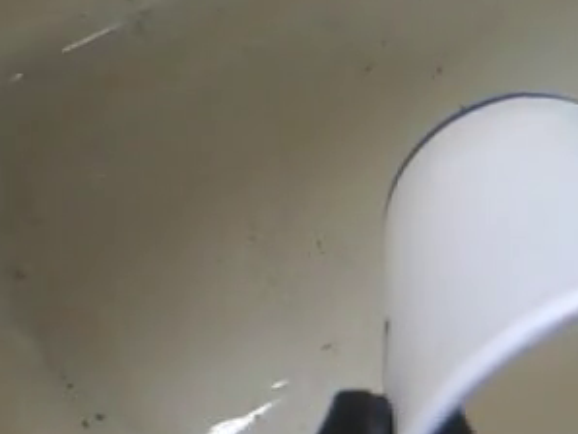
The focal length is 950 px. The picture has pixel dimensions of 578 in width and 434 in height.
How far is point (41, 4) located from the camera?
0.220 meters

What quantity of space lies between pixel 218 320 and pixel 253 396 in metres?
0.020

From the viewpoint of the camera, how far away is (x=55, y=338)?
22.4cm

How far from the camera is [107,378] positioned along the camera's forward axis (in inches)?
8.88

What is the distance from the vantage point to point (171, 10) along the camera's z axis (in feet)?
0.744

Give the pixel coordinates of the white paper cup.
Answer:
[559,225]

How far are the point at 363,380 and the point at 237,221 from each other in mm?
50

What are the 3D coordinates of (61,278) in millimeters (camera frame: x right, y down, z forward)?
(-51, 14, 224)

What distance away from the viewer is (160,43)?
8.92 inches

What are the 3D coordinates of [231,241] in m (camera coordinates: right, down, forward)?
(-0.013, 0.006, 0.230)

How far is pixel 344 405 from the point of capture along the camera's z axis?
110 millimetres

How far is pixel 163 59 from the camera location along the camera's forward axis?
8.93 inches

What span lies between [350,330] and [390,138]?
0.159 ft

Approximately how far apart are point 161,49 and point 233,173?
3.3cm

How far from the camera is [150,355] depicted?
0.227 meters
